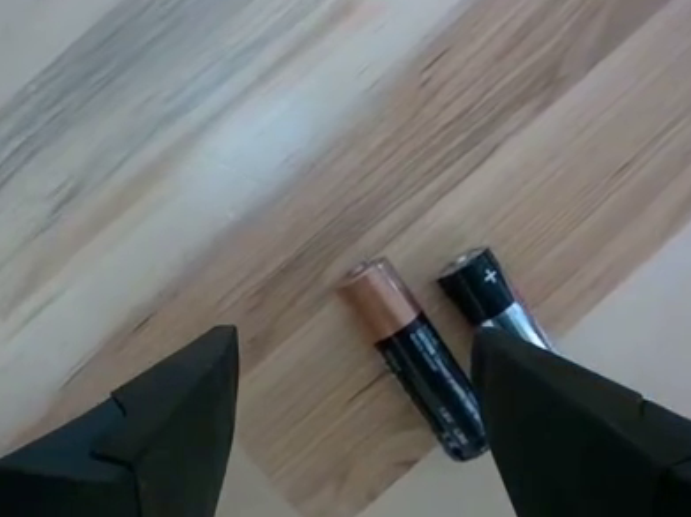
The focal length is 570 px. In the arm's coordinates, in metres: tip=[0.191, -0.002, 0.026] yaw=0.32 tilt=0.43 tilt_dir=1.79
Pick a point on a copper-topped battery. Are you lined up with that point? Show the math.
Copper-topped battery: at (373, 290)
Where the gripper would land: (340, 350)
Error right in the picture ≈ 0.008 m
Error up in the picture ≈ 0.013 m
Picture right, in the arm's axes = (cos(yaw), sin(yaw)) = (cos(0.32), sin(0.32)) = (0.949, 0.315)
Picture up, in the arm's axes = (-sin(yaw), cos(yaw)) = (-0.315, 0.949)
Move = error right * picture right + error up * picture up = 0.008 * (0.949, 0.315) + 0.013 * (-0.315, 0.949) = (0.003, 0.015) m
New position = tip + move = (0.191, -0.002) + (0.003, 0.015) = (0.194, 0.013) m
Length of the move = sqrt(0.003^2 + 0.015^2) = 0.015 m
Lined up (within 0.02 m)? 0.015 < 0.02, so yes
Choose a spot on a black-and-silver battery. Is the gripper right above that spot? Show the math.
Black-and-silver battery: at (476, 284)
Where the gripper would land: (340, 350)
Error right in the picture ≈ 0.030 m
Error up in the picture ≈ 0.015 m
Picture right, in the arm's axes = (cos(yaw), sin(yaw)) = (cos(0.32), sin(0.32)) = (0.949, 0.315)
Picture up, in the arm's axes = (-sin(yaw), cos(yaw)) = (-0.315, 0.949)
Move = error right * picture right + error up * picture up = 0.030 * (0.949, 0.315) + 0.015 * (-0.315, 0.949) = (0.024, 0.024) m
New position = tip + move = (0.191, -0.002) + (0.024, 0.024) = (0.215, 0.022) m
Length of the move = sqrt(0.024^2 + 0.024^2) = 0.034 m
Lined up (within 0.02 m)? 0.034 >= 0.02, so no
